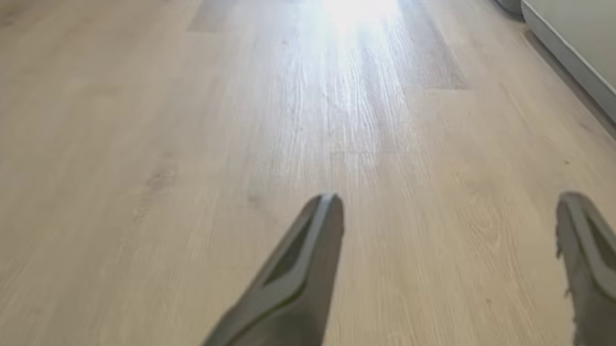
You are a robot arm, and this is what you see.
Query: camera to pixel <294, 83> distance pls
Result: around 1355 millimetres
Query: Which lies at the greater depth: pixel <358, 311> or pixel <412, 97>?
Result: pixel <412, 97>
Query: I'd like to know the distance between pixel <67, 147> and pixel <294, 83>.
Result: around 484 millimetres
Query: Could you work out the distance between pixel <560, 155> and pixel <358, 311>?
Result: around 598 millimetres
